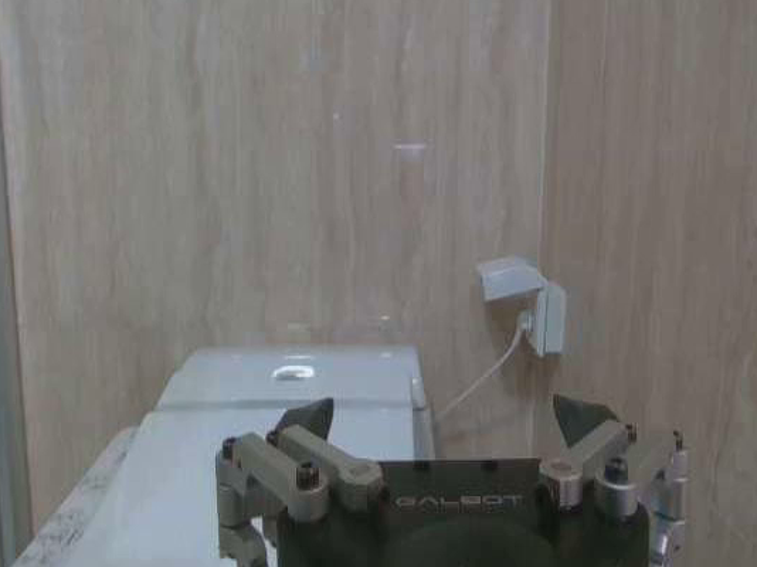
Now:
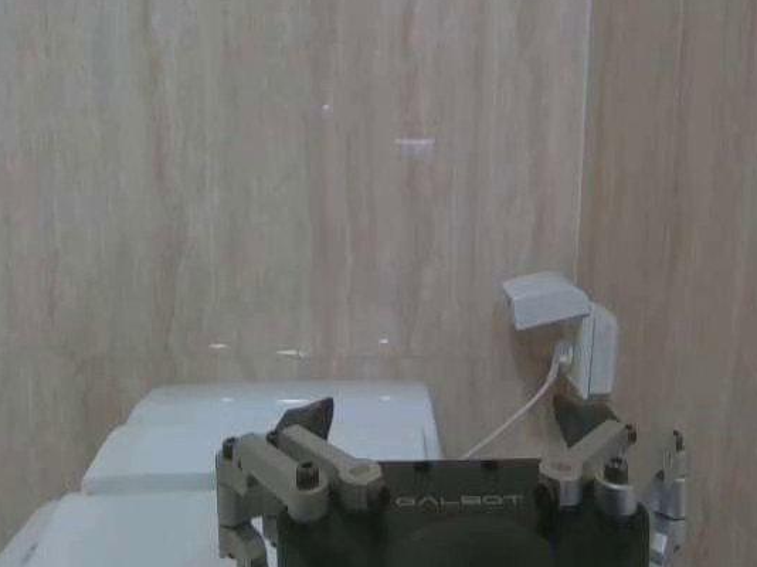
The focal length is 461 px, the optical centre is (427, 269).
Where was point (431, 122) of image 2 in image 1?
[419, 135]
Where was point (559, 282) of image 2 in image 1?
[521, 264]
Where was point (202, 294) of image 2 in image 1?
[233, 276]
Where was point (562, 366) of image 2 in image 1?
[524, 331]
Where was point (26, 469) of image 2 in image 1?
[92, 419]
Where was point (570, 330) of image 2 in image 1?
[530, 302]
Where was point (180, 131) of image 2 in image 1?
[216, 144]
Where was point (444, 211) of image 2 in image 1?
[430, 208]
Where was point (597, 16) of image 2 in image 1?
[553, 48]
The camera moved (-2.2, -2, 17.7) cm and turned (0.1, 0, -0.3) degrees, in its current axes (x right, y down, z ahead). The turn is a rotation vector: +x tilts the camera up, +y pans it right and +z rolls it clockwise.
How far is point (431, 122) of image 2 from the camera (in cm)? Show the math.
Match in image 1: (419, 135)
Lens distortion: small, but non-square pixels can throw off triangulation
Depth ≈ 77.1 cm
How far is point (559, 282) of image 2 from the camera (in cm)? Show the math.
Match in image 1: (521, 264)
Lens distortion: small
With the camera's turn undone = (521, 264) rotated by (-0.1, 0, 0.3) degrees = (521, 265)
Shift in x = 521 - 559 = -38 px
Pixels from centre = 521 - 427 = 94 px
Depth = (focal length * move right - pixels from centre * move ahead) / shift = (461 * (-2.2) - 94 * 17.7) / (-38) = (-1014.2 - 1663.8) / (-38) = -2678 / (-38) = 70.5 cm
